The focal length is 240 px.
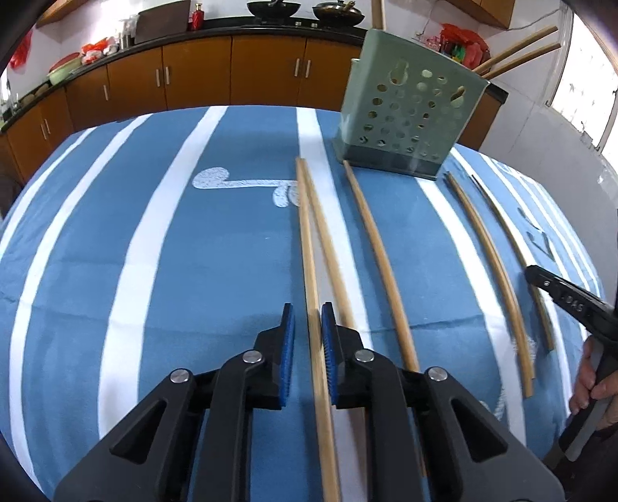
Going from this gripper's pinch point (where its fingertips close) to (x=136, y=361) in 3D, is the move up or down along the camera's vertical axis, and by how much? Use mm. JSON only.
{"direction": "down", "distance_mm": 25}

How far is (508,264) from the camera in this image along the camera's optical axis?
185mm

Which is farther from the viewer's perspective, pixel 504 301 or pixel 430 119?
pixel 430 119

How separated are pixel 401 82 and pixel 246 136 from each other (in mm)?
174

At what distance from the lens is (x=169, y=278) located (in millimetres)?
129

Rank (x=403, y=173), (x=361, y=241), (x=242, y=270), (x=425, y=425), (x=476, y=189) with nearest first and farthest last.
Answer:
(x=425, y=425) → (x=242, y=270) → (x=361, y=241) → (x=403, y=173) → (x=476, y=189)

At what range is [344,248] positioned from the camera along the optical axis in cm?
16.3

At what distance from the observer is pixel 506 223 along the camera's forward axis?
0.226 metres

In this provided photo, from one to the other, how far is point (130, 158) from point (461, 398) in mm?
324

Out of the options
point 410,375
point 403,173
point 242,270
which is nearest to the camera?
point 410,375

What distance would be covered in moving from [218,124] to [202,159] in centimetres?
8.6

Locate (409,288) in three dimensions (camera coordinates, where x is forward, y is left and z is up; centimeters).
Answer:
(15.0, -6.8, -2.6)

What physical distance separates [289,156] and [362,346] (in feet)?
0.638

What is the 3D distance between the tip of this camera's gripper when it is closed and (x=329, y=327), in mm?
34

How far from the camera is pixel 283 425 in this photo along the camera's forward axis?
0.092m

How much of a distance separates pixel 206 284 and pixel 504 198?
0.415 metres

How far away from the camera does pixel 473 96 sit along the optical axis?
0.509ft

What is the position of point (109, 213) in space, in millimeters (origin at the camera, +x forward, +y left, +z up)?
(150, 171, 32)

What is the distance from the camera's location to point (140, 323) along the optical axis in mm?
108

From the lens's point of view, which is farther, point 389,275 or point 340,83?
point 340,83

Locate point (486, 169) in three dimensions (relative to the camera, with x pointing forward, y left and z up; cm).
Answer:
(33.4, -33.3, 15.2)

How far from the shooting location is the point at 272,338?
89mm

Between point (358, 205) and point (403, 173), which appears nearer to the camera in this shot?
point (358, 205)

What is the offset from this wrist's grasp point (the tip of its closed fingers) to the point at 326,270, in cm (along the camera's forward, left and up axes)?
(2.0, -1.2, 2.2)

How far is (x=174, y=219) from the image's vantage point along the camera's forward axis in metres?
0.156

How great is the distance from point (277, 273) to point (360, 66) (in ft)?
0.610

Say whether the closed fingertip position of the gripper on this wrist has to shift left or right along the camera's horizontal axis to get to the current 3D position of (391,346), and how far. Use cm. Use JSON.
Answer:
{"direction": "right", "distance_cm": 4.8}
